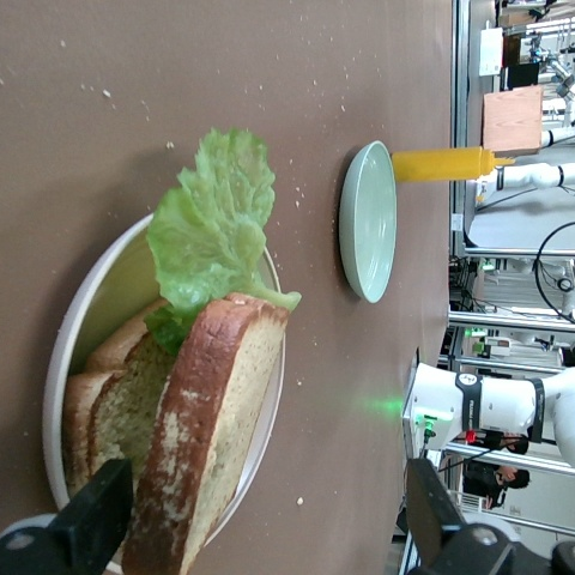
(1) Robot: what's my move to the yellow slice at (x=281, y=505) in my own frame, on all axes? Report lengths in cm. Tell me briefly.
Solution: I'd need a view that shows the yellow slice, and this one doesn't.
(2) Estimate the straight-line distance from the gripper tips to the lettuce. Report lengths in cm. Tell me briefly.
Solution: 10.6 cm in a straight line.
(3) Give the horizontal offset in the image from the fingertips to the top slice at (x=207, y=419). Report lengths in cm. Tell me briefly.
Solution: 2.1 cm to the left, approximately.
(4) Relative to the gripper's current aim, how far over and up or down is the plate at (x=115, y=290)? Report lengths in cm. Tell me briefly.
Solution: The offset is 7.7 cm to the left and 5.8 cm up.
